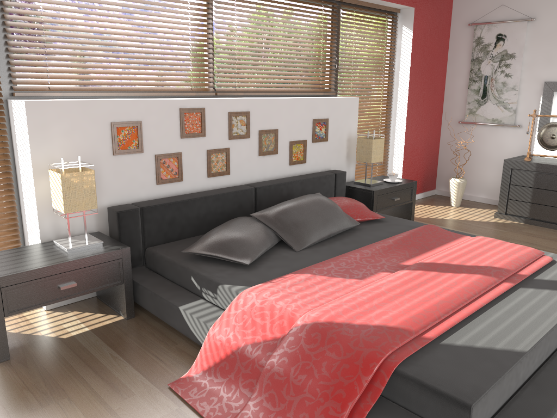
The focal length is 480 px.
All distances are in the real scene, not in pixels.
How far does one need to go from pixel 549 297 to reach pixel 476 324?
543 mm

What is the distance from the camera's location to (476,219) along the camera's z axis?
4.91 meters

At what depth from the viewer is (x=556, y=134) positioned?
15.3 feet

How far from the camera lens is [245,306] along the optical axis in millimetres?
2235

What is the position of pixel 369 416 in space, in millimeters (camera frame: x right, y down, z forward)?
(313, 718, 1668)

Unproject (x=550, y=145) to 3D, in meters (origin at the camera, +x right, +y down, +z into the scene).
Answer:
(2.65, -0.62, 4.71)

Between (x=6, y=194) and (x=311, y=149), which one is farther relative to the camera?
(x=311, y=149)

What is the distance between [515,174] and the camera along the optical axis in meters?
4.79

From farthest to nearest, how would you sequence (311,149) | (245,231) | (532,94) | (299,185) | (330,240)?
(532,94) > (311,149) > (299,185) > (330,240) > (245,231)

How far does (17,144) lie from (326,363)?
2159mm

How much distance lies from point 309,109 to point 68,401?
2866 millimetres

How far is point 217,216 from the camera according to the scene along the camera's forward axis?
3.36m

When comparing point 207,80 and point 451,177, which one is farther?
point 451,177

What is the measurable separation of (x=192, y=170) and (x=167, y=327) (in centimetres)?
117

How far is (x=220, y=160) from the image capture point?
3.52 meters

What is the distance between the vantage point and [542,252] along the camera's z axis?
289 centimetres

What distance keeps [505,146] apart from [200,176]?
3664mm

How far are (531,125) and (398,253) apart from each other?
2.83 m

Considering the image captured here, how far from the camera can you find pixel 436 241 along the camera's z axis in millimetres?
3101

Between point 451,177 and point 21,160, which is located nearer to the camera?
point 21,160

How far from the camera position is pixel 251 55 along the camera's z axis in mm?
3967

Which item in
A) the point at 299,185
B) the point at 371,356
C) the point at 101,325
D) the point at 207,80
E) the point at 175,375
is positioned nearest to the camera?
the point at 371,356

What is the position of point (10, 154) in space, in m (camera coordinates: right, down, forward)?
(-1.58, -0.32, 2.84)
